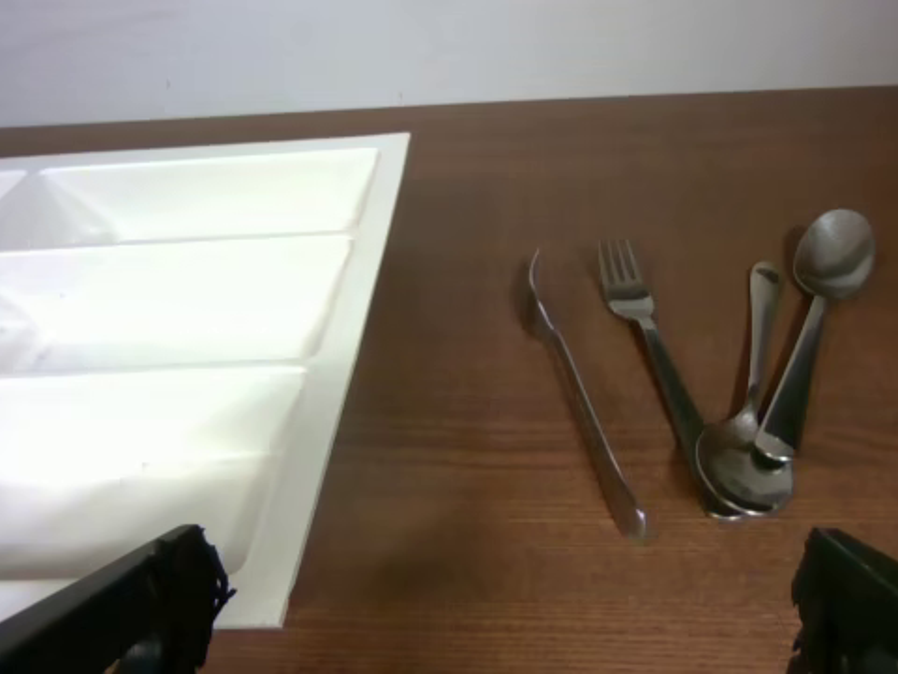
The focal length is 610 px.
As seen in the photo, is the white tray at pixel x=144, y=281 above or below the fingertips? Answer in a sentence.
In the photo, the white tray at pixel x=144, y=281 is above the fingertips.

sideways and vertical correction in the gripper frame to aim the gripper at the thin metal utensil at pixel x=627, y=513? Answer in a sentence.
The alignment correction needed for the thin metal utensil at pixel x=627, y=513 in the tool frame is 0.055 m right and 0.114 m down.

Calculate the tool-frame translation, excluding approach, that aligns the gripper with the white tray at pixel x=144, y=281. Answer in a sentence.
Aligning the claw with the white tray at pixel x=144, y=281 in the tool frame takes 0.218 m left and 0.051 m down.

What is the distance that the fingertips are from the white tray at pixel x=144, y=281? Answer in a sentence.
The distance separating the white tray at pixel x=144, y=281 from the fingertips is 0.351 m.

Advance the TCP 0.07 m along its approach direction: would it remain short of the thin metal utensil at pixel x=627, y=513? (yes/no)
yes

